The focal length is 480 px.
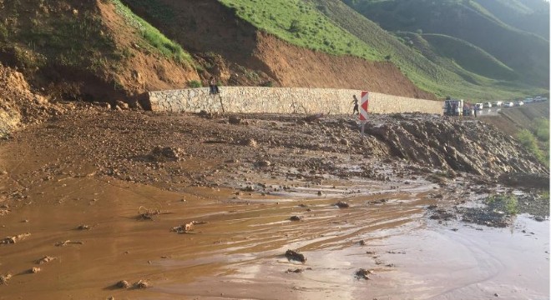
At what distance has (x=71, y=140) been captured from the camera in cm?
1039

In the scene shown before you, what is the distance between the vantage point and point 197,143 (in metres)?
11.5

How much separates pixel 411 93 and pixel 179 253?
42540 mm

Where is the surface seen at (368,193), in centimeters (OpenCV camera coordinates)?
(184, 87, 941)

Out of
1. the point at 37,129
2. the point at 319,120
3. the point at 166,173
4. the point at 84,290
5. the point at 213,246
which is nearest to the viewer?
the point at 84,290

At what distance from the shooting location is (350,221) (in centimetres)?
743

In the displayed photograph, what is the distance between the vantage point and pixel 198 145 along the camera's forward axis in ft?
37.0

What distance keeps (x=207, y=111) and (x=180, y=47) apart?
6680mm

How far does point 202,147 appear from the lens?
1117 cm

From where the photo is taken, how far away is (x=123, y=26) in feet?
59.1

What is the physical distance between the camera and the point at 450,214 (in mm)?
8320

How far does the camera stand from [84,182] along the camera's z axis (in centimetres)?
802

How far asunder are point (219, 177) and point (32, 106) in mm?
6487

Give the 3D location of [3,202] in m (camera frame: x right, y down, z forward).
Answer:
(-3.98, 0.78, 6.96)

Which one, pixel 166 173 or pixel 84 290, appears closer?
pixel 84 290

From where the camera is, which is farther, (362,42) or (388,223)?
(362,42)

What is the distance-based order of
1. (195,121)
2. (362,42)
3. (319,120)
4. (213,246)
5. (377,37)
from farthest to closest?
(377,37) → (362,42) → (319,120) → (195,121) → (213,246)

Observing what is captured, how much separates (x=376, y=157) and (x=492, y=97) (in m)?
61.8

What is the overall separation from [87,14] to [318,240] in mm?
13862

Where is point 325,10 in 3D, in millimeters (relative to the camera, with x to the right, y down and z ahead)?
(5632, -15855, 53906)

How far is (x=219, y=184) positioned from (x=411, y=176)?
5.31 m

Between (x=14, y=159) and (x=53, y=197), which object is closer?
(x=53, y=197)

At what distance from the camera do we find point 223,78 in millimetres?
22812
